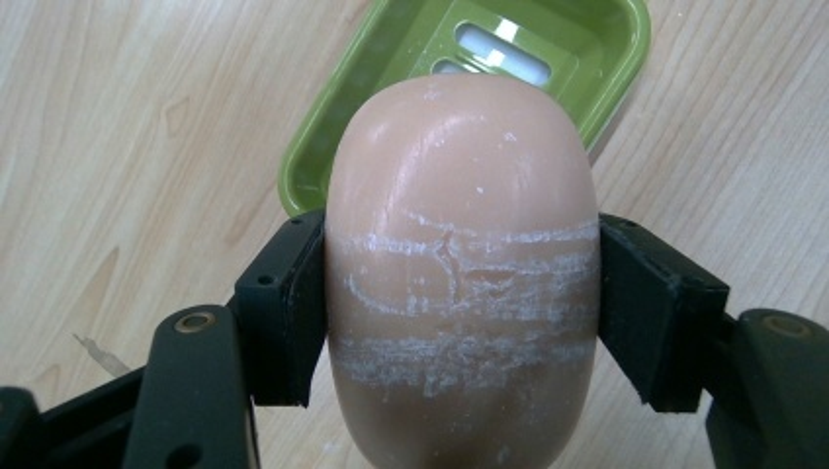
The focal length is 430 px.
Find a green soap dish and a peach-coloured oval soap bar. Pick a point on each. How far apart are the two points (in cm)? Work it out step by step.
Green soap dish: at (567, 43), depth ≈ 15.8 cm
Peach-coloured oval soap bar: at (462, 221), depth ≈ 6.7 cm
Offset across the image ≈ 8.5 cm
Depth offset = 15.8 − 6.7 = 9.1 cm
Total distance = √(offset across the image² + depth offset²) = √(8.5² + 9.1²) = 12.5 cm
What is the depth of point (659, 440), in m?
0.168
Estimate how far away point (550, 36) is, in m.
0.159
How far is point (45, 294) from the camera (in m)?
0.220
